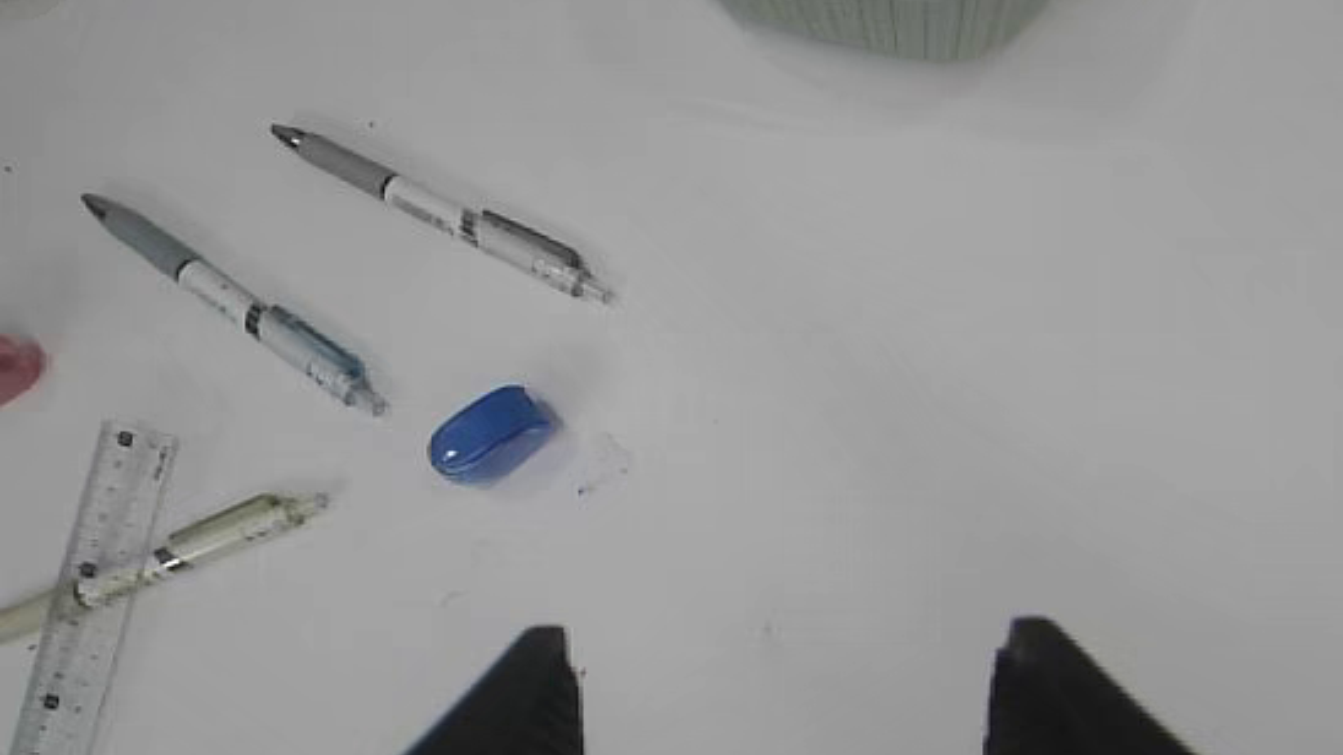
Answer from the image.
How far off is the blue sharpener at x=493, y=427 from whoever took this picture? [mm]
411
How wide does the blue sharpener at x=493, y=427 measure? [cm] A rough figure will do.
4
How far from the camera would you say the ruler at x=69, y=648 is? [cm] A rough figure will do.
45
